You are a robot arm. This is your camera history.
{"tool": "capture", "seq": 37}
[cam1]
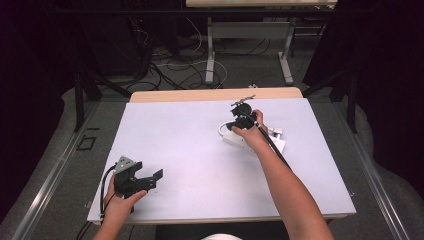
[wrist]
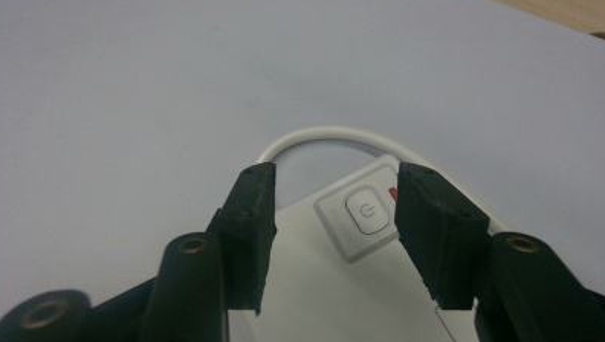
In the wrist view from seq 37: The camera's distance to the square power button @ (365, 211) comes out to 13.2 cm.
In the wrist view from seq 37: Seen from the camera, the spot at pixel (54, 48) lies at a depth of 21.2 cm.
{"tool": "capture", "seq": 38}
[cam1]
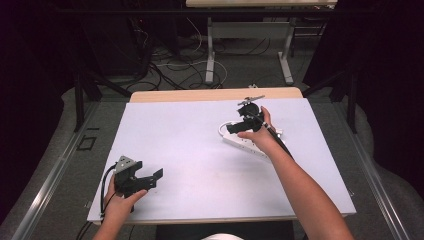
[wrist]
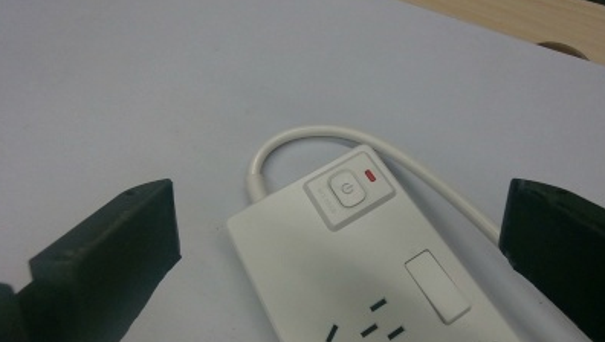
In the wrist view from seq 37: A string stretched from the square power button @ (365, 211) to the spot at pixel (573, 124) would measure 12.8 cm.
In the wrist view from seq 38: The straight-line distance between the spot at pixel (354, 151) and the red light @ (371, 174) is 1.6 cm.
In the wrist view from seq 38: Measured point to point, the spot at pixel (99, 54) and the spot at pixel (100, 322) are 25.1 cm apart.
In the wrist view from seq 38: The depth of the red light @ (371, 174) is 16.4 cm.
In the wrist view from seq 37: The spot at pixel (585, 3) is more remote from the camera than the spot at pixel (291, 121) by 4.0 cm.
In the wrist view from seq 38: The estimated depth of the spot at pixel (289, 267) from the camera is 15.1 cm.
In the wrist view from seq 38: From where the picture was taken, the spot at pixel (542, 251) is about 7.7 cm away.
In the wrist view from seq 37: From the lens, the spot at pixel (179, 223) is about 16.2 cm away.
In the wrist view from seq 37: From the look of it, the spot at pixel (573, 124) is 16.9 cm from the camera.
